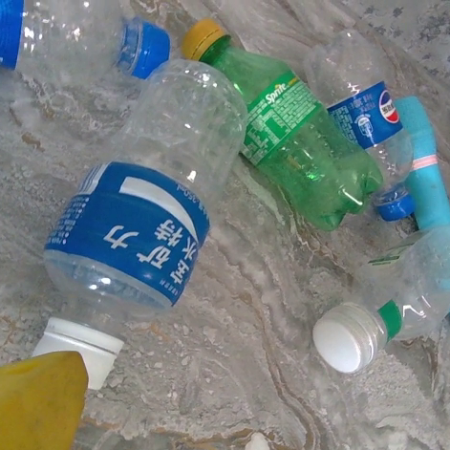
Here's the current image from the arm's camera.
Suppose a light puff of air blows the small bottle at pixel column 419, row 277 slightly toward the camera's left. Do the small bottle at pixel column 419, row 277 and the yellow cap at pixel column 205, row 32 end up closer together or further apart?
closer together
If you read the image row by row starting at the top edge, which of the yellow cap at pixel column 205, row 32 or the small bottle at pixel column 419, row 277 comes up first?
the yellow cap
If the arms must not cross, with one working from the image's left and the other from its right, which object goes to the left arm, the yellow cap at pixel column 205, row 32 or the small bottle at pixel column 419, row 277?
the yellow cap
